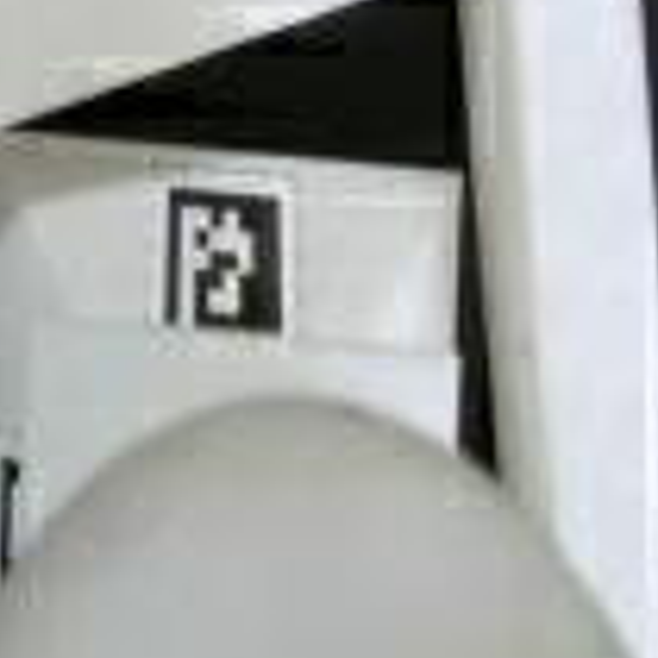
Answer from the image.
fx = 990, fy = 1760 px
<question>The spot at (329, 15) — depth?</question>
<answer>7.4 in</answer>
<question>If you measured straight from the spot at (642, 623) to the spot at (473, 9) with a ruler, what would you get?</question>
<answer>2.6 in</answer>
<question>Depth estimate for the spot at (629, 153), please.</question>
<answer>6.6 in</answer>
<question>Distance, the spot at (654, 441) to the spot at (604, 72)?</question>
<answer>1.4 in</answer>
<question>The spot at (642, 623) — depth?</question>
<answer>6.8 in</answer>
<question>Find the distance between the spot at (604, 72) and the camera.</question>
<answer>6.6 in</answer>
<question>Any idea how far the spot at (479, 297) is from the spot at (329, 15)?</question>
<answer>1.6 in</answer>
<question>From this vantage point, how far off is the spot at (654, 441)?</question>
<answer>6.7 in</answer>
